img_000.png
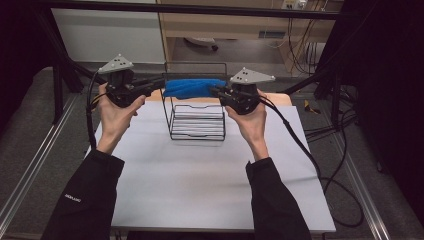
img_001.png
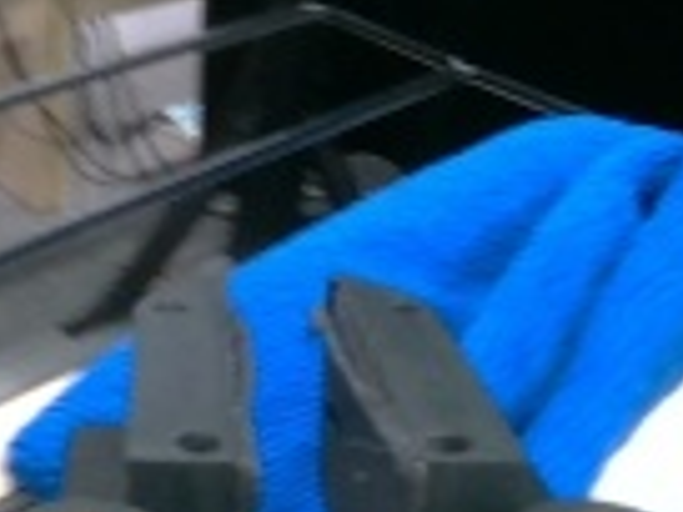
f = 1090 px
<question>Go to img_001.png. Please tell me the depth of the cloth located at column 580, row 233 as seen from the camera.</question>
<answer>Estimated at 18.7 centimetres.</answer>
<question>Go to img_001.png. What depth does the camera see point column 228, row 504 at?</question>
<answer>Roughly 7.5 centimetres.</answer>
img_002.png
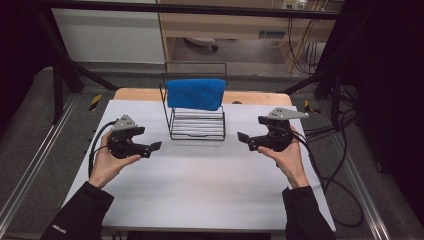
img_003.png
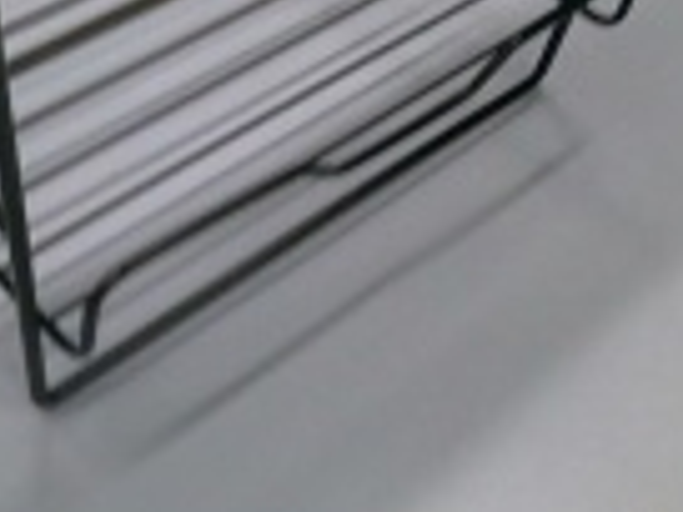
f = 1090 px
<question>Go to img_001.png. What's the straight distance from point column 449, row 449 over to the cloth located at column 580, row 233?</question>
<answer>Roughly 11.3 centimetres.</answer>
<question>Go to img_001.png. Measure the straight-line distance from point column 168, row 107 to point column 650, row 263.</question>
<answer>202.0 centimetres or so.</answer>
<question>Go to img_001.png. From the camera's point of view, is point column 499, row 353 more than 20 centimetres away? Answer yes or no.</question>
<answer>No.</answer>
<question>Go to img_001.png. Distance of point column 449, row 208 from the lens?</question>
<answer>Close to 20.2 centimetres.</answer>
